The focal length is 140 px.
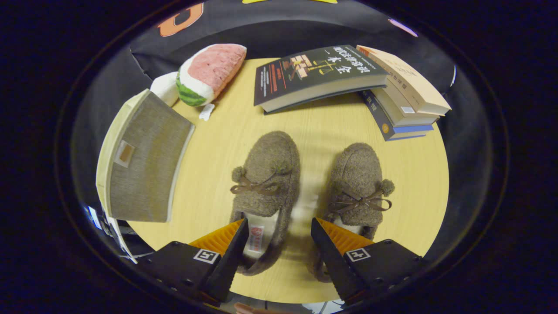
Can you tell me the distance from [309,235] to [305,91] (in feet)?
0.907

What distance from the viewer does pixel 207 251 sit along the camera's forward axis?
0.204 ft

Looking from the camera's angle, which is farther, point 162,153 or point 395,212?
point 162,153

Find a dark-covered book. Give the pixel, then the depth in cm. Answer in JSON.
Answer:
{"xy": [318, 74], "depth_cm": 20.7}

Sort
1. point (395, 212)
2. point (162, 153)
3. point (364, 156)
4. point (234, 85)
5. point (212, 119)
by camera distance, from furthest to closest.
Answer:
point (234, 85), point (212, 119), point (162, 153), point (395, 212), point (364, 156)

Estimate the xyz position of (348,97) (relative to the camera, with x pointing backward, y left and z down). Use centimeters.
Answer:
(-27.9, -15.8, -17.0)

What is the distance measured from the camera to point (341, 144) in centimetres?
24.3

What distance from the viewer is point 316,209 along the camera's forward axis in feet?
0.675

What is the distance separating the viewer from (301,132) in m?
0.260

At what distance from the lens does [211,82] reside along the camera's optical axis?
24.1 cm

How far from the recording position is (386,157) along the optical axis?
0.220 m

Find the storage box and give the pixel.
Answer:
(139, 165)

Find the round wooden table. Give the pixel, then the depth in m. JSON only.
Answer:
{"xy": [205, 143], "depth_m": 0.269}

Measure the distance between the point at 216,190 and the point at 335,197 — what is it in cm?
19.8

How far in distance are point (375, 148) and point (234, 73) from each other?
42.1 cm

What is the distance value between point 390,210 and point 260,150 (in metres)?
0.260

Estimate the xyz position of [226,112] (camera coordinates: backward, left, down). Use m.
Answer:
(-0.298, 0.136, -0.129)

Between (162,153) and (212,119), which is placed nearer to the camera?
(162,153)

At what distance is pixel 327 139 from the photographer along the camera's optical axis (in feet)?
0.819

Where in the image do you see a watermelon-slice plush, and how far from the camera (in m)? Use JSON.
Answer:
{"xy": [211, 72], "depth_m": 0.233}

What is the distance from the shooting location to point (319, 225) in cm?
12.5
